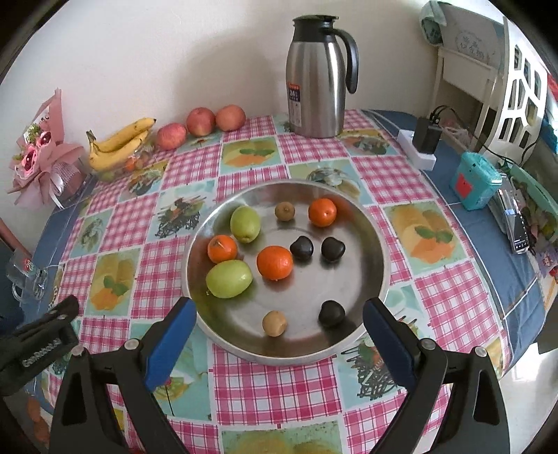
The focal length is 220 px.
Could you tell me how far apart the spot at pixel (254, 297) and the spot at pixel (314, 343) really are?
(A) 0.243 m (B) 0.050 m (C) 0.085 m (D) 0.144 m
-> (C)
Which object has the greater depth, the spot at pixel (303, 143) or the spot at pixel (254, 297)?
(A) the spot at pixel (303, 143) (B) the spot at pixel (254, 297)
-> (A)
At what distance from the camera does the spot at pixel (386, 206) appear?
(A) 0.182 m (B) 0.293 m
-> (B)
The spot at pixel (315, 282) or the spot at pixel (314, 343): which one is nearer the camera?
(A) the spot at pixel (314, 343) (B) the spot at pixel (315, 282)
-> (A)
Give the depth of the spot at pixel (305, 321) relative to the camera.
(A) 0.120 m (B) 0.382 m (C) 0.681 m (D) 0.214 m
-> (D)
